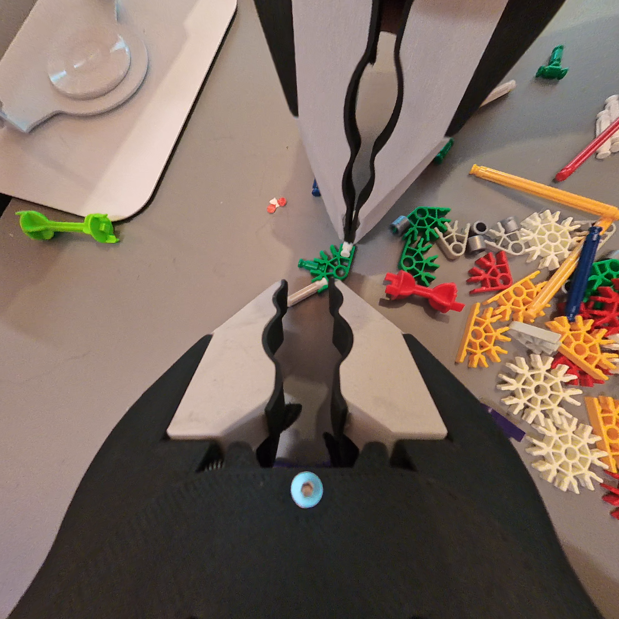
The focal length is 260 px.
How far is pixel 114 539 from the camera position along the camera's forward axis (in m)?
0.04

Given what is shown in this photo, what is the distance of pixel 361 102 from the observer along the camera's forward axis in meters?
0.19

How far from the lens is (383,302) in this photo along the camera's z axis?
164mm

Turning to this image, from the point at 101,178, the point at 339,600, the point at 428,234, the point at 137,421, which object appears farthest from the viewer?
the point at 101,178

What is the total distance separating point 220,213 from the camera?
0.594 feet

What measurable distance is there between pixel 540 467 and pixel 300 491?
159 mm

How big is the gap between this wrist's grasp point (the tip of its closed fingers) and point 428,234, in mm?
82

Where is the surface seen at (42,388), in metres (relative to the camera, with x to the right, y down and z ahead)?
(-0.169, 0.050, 0.164)

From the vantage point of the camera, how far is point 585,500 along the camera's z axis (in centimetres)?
13.9

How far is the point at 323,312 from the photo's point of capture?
0.17 m

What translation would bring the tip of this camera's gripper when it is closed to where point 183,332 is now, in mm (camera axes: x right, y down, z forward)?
(-81, 30, 15)

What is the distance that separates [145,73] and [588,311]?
33.9 centimetres

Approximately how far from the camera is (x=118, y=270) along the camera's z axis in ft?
0.58

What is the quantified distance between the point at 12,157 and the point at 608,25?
45.2cm

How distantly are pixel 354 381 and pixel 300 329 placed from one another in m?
0.09

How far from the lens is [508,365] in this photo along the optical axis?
0.15 m

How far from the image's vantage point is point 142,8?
212 millimetres

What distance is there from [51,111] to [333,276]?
243mm

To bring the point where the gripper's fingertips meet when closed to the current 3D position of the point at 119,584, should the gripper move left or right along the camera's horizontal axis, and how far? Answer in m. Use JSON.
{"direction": "left", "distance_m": 0.029}

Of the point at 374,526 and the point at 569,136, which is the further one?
the point at 569,136

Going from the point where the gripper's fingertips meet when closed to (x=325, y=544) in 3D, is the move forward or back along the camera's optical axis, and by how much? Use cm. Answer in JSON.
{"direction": "back", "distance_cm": 10.9}

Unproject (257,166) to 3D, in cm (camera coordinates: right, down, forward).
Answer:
(-3.7, -10.3, 18.6)

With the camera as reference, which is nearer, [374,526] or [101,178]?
[374,526]

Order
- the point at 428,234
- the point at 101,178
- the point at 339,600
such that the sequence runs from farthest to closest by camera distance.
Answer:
the point at 101,178 → the point at 428,234 → the point at 339,600

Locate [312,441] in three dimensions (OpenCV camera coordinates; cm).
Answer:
(0.2, 7.7, 15.1)

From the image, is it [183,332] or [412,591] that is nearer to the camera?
[412,591]

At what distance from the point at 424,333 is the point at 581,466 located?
101mm
